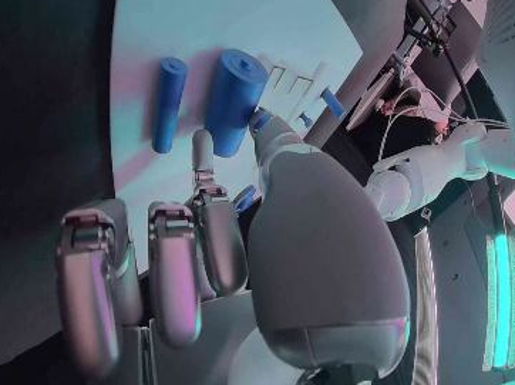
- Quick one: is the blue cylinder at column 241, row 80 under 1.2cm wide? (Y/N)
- N.
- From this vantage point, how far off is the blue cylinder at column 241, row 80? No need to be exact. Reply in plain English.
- The depth of the blue cylinder at column 241, row 80 is 11cm.
